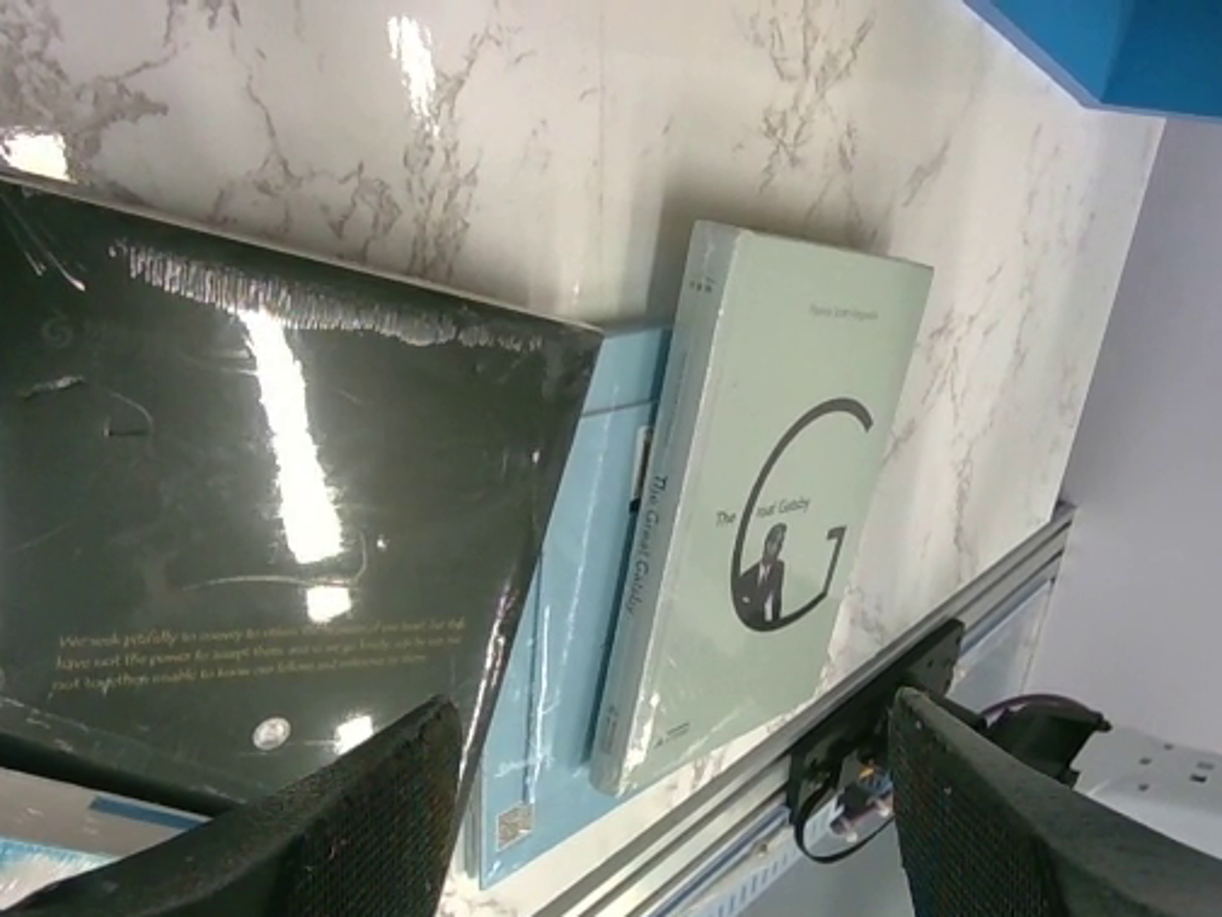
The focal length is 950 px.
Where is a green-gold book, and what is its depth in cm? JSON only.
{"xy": [794, 332], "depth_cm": 34.2}
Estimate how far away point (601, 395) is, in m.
0.312
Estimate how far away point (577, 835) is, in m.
0.432
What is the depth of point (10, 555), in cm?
19.1
